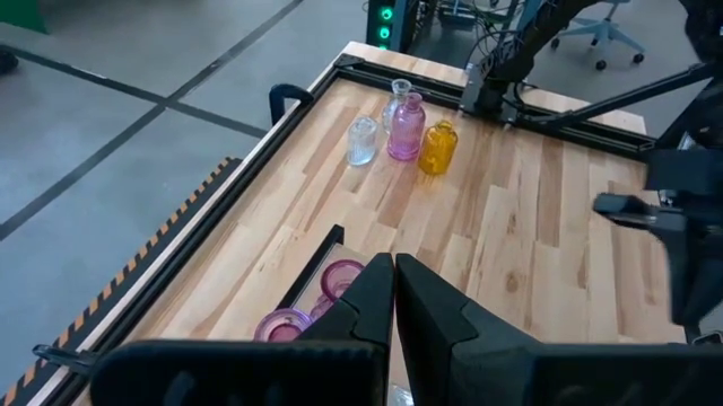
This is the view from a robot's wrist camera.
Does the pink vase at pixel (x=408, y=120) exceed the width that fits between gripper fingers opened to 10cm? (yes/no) no
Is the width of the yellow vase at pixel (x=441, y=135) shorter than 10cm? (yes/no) yes
